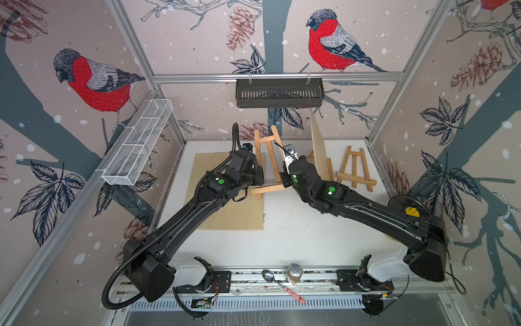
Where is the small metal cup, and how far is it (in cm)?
(294, 273), 67.0 cm
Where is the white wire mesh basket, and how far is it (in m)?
(123, 170), 0.706 m
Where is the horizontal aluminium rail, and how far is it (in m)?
(308, 78), 0.916 m
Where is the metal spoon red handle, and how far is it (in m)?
(268, 276), 0.760 m
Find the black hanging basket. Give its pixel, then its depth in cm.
(253, 93), 107.8 cm
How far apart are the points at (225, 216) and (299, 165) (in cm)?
52.1
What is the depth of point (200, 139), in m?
1.26
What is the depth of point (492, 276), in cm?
58.8
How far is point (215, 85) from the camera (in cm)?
100.5
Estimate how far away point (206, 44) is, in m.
0.87
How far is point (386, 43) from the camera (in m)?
0.84
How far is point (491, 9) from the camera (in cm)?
56.3
